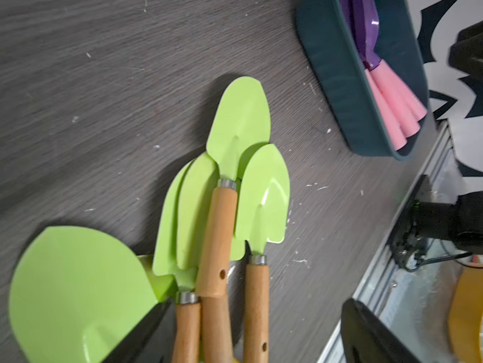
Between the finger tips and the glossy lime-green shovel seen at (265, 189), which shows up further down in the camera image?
The finger tips
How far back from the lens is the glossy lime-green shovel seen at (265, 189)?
24.8 centimeters
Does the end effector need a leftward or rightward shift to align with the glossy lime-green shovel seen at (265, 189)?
Right
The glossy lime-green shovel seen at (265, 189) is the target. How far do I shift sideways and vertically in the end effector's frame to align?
Right 1.2 centimeters; down 3.3 centimeters
